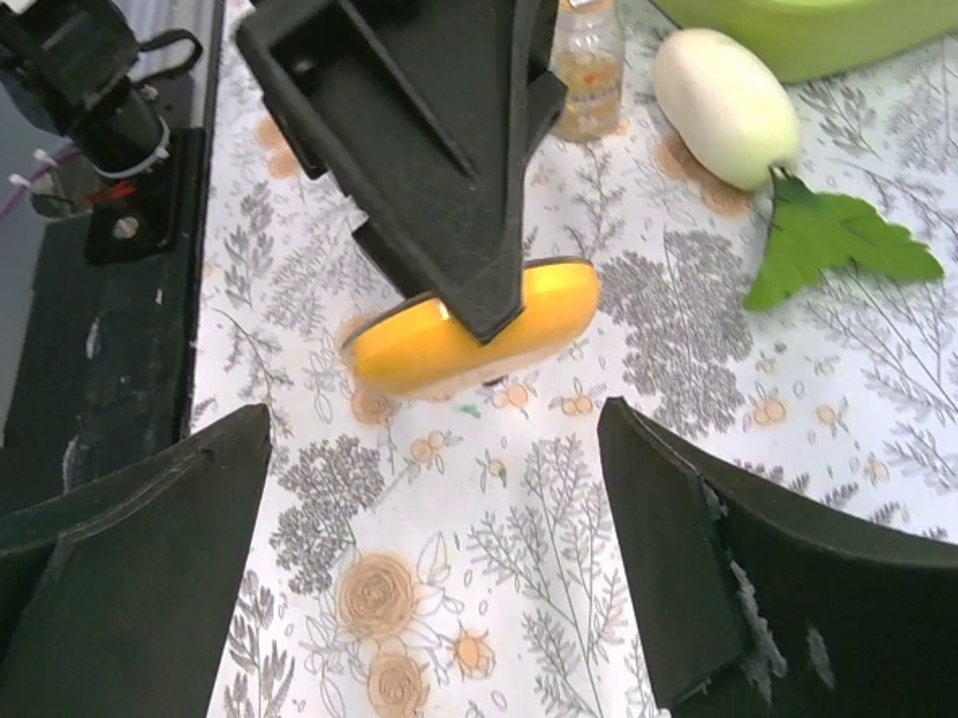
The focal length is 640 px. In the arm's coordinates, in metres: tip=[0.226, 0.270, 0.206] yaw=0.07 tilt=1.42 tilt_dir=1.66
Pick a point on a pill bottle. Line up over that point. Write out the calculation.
Pill bottle: at (588, 49)
Going straight down, the gripper lands at: (505, 573)
Error right in the image ≈ 0.071 m
Error up in the image ≈ 0.277 m
Image right, in the arm's axes = (cos(yaw), sin(yaw)) = (cos(0.07), sin(0.07)) = (0.998, 0.070)
Image up, in the arm's axes = (-sin(yaw), cos(yaw)) = (-0.070, 0.998)
Move = error right × image right + error up × image up = 0.071 × (0.998, 0.070) + 0.277 × (-0.070, 0.998) = (0.051, 0.281) m
Goal = tip + move = (0.226, 0.270) + (0.051, 0.281) = (0.277, 0.551) m
Length of the move = √(0.051² + 0.281²) = 0.286 m
Lined up already (within 0.02 m)? 0.286 ≥ 0.02, so no
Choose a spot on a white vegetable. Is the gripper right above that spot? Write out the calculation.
White vegetable: at (725, 104)
Going straight down, the gripper lands at: (505, 573)
Error right in the image ≈ 0.145 m
Error up in the image ≈ 0.241 m
Image right, in the arm's axes = (cos(yaw), sin(yaw)) = (cos(0.07), sin(0.07)) = (0.998, 0.070)
Image up, in the arm's axes = (-sin(yaw), cos(yaw)) = (-0.070, 0.998)
Move = error right × image right + error up × image up = 0.145 × (0.998, 0.070) + 0.241 × (-0.070, 0.998) = (0.128, 0.251) m
Goal = tip + move = (0.226, 0.270) + (0.128, 0.251) = (0.354, 0.521) m
Length of the move = √(0.128² + 0.251²) = 0.282 m
Lined up (within 0.02 m)? 0.282 ≥ 0.02, so no
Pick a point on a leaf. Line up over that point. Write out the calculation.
Leaf: at (827, 233)
Going straight down, the gripper lands at: (505, 573)
Error right in the image ≈ 0.180 m
Error up in the image ≈ 0.155 m
Image right, in the arm's axes = (cos(yaw), sin(yaw)) = (cos(0.07), sin(0.07)) = (0.998, 0.070)
Image up, in the arm's axes = (-sin(yaw), cos(yaw)) = (-0.070, 0.998)
Move = error right × image right + error up × image up = 0.180 × (0.998, 0.070) + 0.155 × (-0.070, 0.998) = (0.169, 0.167) m
Goal = tip + move = (0.226, 0.270) + (0.169, 0.167) = (0.395, 0.437) m
Length of the move = √(0.169² + 0.167²) = 0.238 m
Lined up already (within 0.02 m)? 0.238 ≥ 0.02, so no
